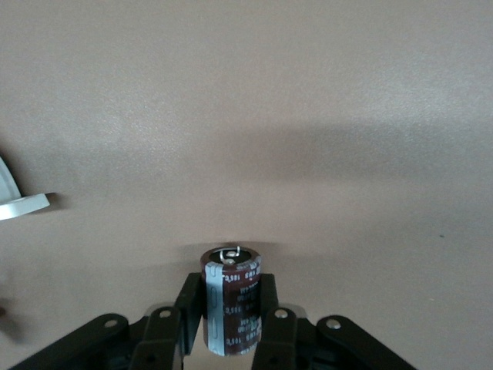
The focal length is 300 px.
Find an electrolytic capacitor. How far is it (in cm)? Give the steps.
Pixel: (230, 297)
Endpoints: (230, 245), (231, 354)
Span in the image = sqrt((231 - 230)^2 + (354 - 245)^2) = 109 px
Real span ≈ 5.4 cm
Depth = focal length * real span / span in the image = 300 * 5.4 / 109 = 14.9 cm
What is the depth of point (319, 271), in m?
0.18
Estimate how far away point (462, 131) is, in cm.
16.3
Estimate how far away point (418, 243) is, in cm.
17.4
